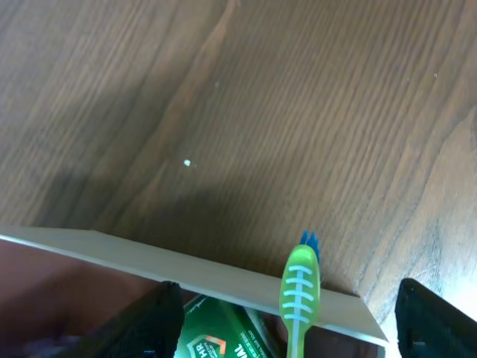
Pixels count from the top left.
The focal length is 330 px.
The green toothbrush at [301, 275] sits 0.010 m from the gripper's fingertips.
